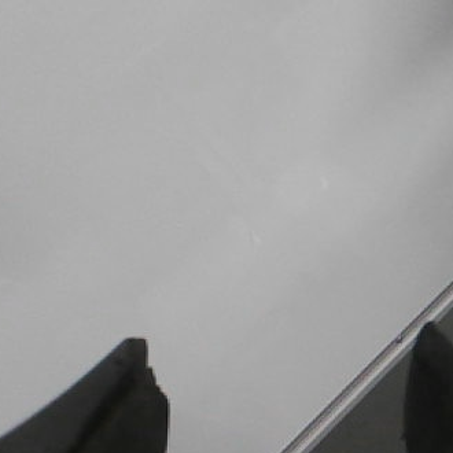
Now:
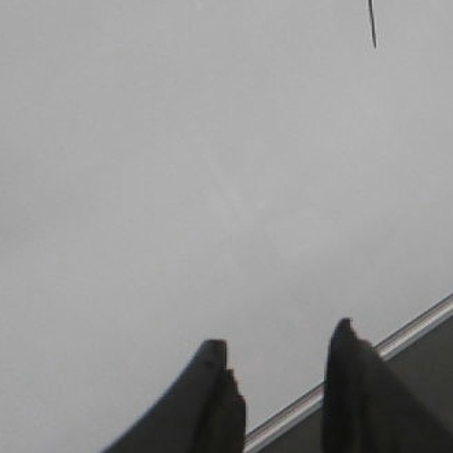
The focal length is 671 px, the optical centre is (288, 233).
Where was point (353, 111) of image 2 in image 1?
[361, 67]
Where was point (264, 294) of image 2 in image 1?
[296, 285]
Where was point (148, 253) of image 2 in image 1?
[164, 269]
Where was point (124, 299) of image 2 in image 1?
[147, 324]
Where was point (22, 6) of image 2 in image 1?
out of view
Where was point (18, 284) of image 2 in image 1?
[29, 334]
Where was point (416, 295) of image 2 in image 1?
out of view
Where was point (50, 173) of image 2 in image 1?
[37, 208]
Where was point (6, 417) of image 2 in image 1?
out of view
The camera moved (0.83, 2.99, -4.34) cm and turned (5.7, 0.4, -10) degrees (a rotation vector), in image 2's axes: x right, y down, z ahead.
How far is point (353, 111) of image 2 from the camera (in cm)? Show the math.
Match in image 1: (361, 67)
Lens distortion: small
Corrected for the turn = (361, 67) rotated by (-5.7, -0.4, 10) degrees = (376, 151)
Parallax in y = 151 - 111 = 40 px
Pixels from centre = 151 - 233 = -82 px
Depth = (focal length · move down - pixels from centre · move ahead) / parallax = (671 · 2.99 - (-82) · (-4.34)) / 40 = (2006.29 - 355.88) / 40 = 1650.41 / 40 = 41.3 cm
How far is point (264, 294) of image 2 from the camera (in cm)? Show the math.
Match in image 1: (296, 285)
Lens distortion: small
Corrected for the turn = (296, 285) rotated by (-5.7, -0.4, 10) degrees = (276, 353)
Parallax in y = 353 - 294 = 59 px
Pixels from centre = 353 - 233 = 120 px
Depth = (focal length · move down - pixels from centre · move ahead) / parallax = (671 · 2.99 - 120 · (-4.34)) / 59 = (2006.29 - (-520.8)) / 59 = 2527.09 / 59 = 42.8 cm
